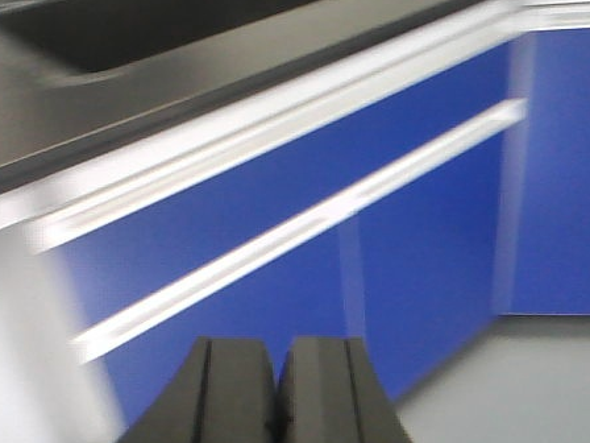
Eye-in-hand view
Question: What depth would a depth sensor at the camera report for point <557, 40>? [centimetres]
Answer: 98.7 centimeters

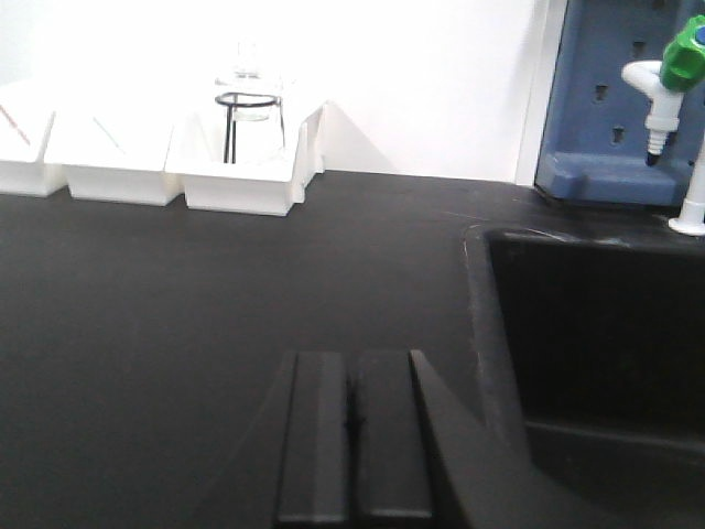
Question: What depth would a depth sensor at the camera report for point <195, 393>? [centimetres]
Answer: 38.1 centimeters

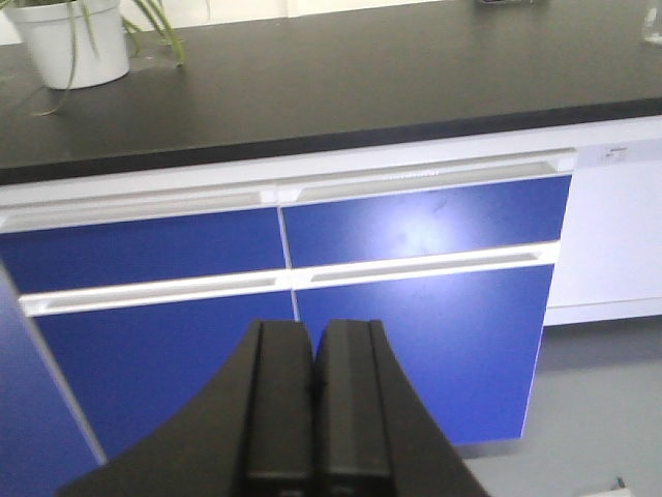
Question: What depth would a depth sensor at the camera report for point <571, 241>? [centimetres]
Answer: 130.7 centimeters

